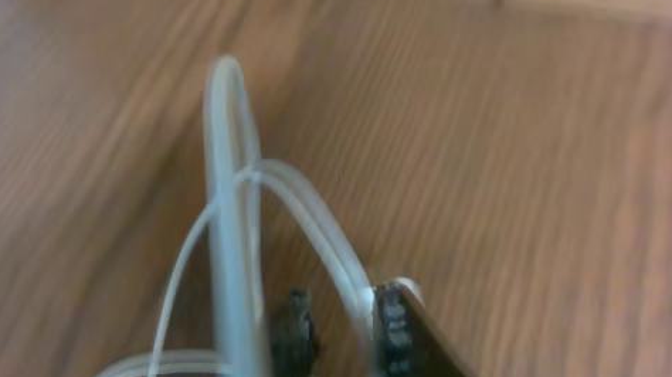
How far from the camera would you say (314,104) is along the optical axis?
0.660 ft

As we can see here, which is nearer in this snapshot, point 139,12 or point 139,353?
point 139,353

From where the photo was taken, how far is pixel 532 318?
0.479 ft

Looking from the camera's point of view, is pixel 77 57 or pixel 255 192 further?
pixel 77 57

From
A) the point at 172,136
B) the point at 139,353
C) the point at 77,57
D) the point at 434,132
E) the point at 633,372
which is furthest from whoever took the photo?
the point at 77,57

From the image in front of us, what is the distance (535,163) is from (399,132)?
0.172ft

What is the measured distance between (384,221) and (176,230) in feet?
0.269

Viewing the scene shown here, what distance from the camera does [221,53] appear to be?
8.86 inches

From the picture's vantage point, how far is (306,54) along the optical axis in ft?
0.705

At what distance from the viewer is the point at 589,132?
17.2 cm

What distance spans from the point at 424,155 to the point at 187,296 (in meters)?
0.103

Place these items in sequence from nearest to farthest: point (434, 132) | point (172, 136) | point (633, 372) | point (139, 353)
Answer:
1. point (633, 372)
2. point (139, 353)
3. point (434, 132)
4. point (172, 136)

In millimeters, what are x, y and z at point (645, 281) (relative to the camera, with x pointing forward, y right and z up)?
(145, 96, -29)

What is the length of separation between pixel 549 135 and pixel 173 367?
0.159 metres

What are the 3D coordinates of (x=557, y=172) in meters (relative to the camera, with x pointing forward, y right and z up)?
(0.167, 0.080, 0.006)

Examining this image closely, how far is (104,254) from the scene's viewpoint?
18.3 centimetres

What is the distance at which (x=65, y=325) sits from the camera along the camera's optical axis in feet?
0.563

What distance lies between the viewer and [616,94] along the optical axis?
0.580 ft

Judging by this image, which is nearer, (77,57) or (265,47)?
(265,47)

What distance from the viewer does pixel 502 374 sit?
14.0 centimetres

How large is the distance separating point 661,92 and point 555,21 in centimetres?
5.1

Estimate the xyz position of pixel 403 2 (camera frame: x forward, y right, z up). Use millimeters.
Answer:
(217, 33, 90)
